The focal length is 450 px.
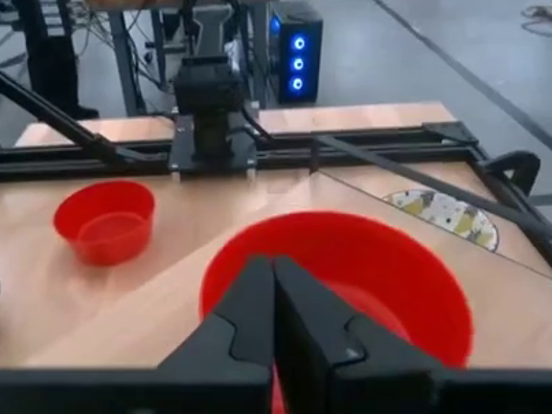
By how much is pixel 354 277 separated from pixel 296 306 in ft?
0.636

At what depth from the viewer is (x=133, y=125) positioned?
0.789 meters

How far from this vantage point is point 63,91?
242.0cm

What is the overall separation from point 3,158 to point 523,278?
0.707 m

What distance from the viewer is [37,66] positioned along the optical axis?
7.559 ft

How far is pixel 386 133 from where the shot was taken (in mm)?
723

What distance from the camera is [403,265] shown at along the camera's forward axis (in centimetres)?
25.3

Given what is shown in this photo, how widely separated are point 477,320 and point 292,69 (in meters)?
2.556

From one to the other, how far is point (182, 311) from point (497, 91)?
3.073 meters

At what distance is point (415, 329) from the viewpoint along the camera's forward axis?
0.239m

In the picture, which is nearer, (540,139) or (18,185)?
(18,185)

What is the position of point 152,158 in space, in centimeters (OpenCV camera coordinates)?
(-18.4, -7.2, 64.8)

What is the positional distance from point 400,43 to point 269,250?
3678mm

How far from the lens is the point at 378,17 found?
393.7 cm

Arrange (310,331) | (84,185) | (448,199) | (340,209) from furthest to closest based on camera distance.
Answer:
(84,185)
(448,199)
(340,209)
(310,331)

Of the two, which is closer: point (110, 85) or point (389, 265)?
point (389, 265)

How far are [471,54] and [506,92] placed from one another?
2.084ft

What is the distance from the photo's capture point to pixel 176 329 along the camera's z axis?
0.905 feet

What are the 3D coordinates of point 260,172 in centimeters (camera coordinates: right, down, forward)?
(-2.4, -5.1, 66.1)

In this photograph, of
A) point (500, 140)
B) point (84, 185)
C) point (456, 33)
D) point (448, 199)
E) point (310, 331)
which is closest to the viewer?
point (310, 331)

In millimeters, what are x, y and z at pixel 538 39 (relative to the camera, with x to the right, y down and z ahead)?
(1985, -1277, 3627)

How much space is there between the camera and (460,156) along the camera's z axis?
2.241 ft

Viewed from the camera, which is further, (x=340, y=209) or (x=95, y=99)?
(x=95, y=99)
